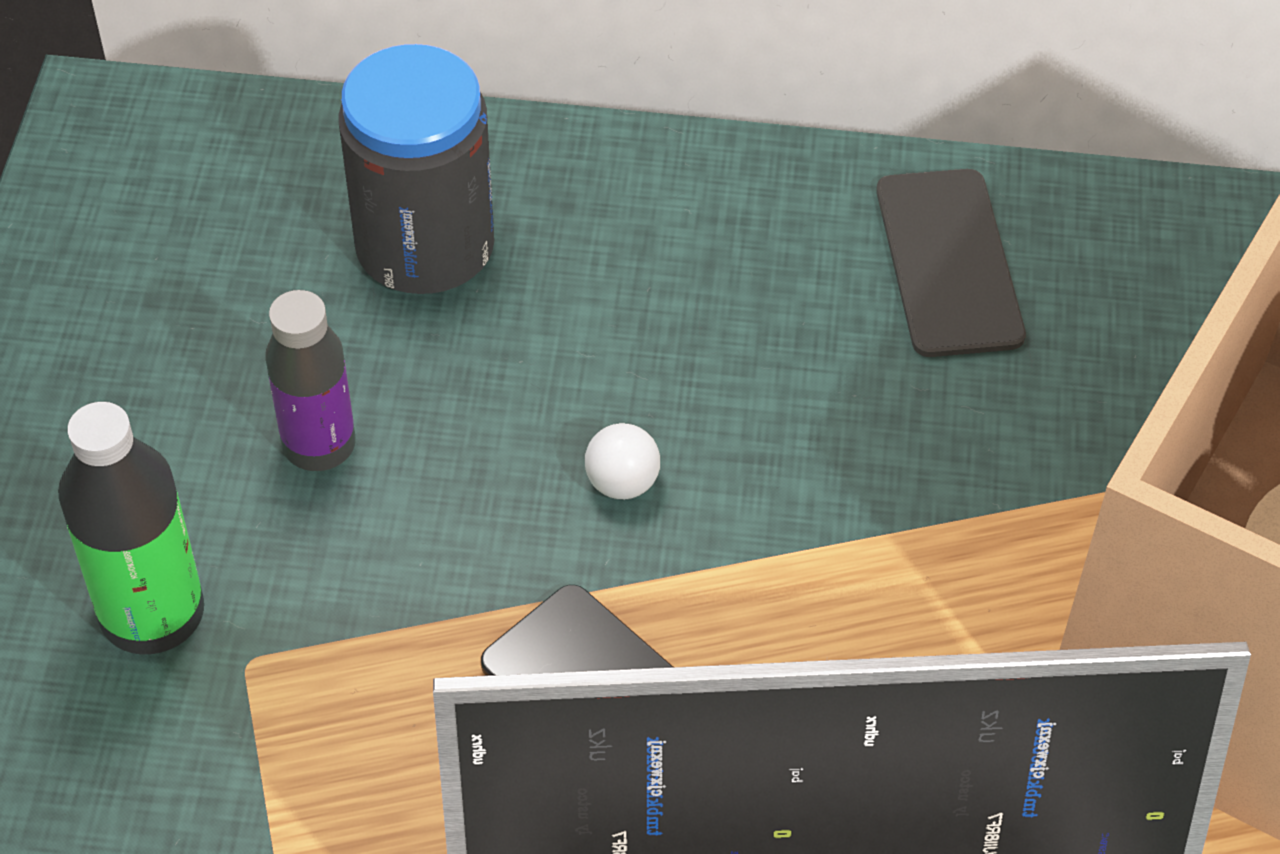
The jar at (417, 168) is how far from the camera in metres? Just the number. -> 1.38
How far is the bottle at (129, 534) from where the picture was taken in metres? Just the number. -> 1.23
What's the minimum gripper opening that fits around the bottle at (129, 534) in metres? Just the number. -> 0.06
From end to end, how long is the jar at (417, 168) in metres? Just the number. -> 0.15
